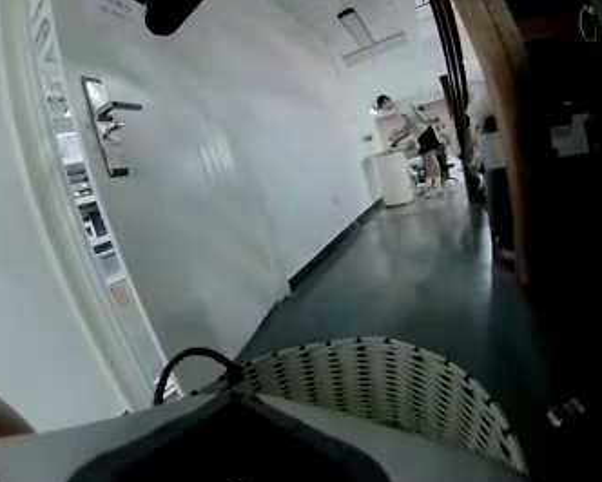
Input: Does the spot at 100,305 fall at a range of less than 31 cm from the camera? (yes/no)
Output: no
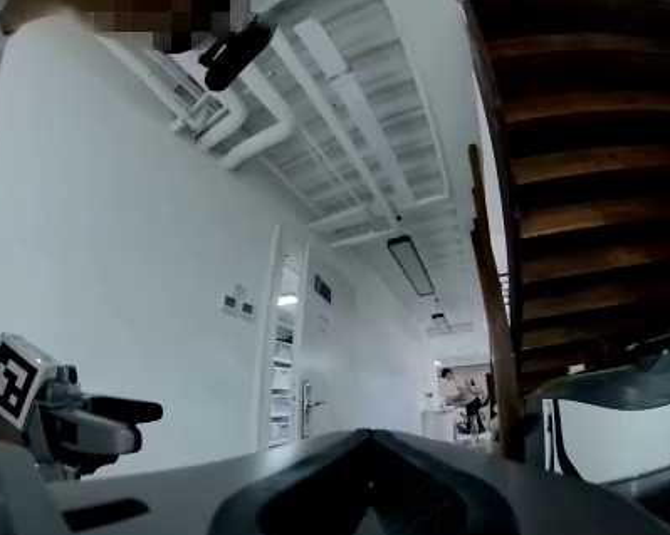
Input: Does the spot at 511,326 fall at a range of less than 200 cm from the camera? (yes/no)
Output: yes
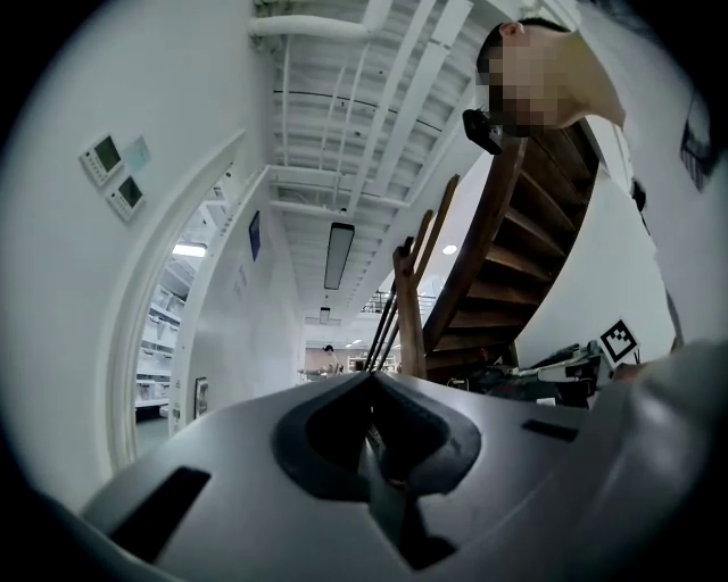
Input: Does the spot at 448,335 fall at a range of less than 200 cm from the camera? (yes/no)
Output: yes
